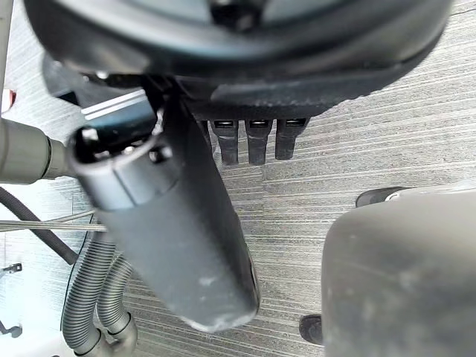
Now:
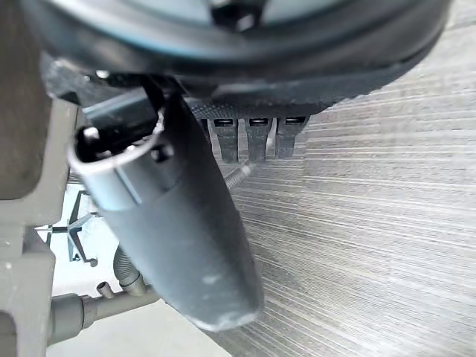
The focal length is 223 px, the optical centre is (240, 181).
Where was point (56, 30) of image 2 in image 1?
on the gripper
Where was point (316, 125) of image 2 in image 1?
hidden
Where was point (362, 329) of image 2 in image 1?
hidden
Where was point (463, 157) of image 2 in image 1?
[397, 141]
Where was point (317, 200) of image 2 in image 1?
[281, 202]
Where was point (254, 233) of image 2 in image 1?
hidden
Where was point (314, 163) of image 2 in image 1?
[270, 166]
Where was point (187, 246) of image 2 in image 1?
on the gripper
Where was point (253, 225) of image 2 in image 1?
hidden
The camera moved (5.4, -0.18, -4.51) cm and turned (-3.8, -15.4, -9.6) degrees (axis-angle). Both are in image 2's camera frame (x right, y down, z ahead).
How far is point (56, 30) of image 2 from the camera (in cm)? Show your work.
Same point in image 1: it moves with the camera, so can't triangulate
Depth ≈ 4.0 cm
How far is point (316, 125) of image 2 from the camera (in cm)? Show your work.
Same point in image 1: hidden, so can't triangulate
Depth ≈ 66.1 cm
